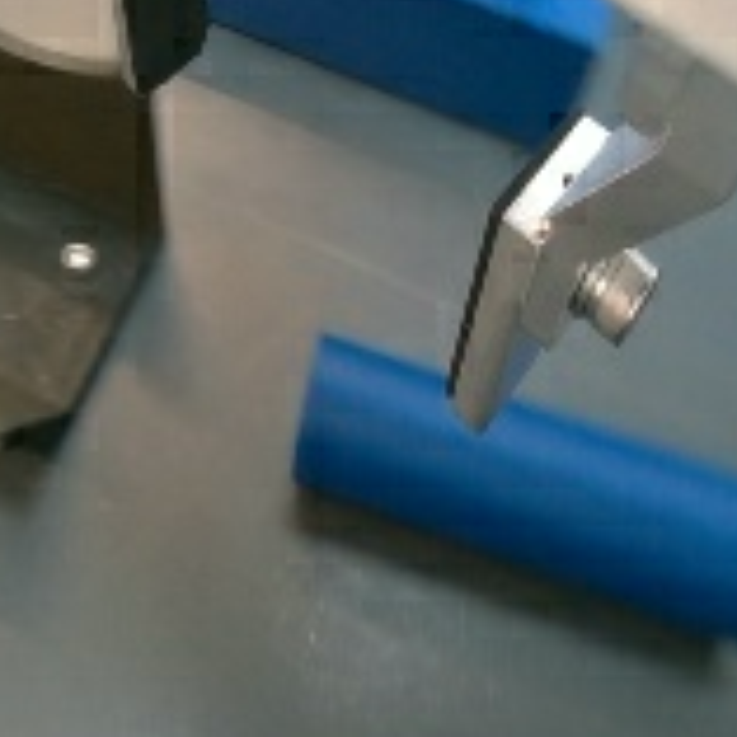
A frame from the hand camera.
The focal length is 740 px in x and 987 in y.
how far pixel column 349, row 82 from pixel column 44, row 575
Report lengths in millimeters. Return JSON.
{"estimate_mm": 220}

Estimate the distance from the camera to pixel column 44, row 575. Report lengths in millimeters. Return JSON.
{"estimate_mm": 236}

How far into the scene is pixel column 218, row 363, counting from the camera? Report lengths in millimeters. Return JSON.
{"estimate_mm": 279}

